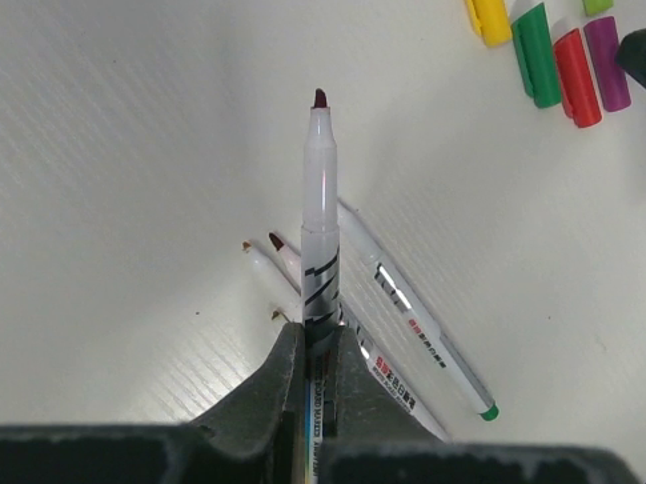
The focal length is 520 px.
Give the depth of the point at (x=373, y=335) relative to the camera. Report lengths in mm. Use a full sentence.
From the lens, the point at (x=373, y=335) is about 220mm away.
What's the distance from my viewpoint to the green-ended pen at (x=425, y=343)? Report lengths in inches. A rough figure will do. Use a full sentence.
In camera coordinates, the green-ended pen at (x=425, y=343) has a depth of 9in.
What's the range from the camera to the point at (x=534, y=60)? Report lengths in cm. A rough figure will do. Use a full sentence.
Measured from the camera, the point at (x=534, y=60) is 22cm away.
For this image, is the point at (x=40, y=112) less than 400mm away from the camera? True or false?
True
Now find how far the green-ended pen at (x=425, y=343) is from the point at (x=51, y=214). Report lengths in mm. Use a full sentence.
Measured in 3D, the distance from the point at (x=51, y=214) to the green-ended pen at (x=425, y=343) is 153mm.
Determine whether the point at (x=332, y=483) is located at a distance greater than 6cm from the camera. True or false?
False
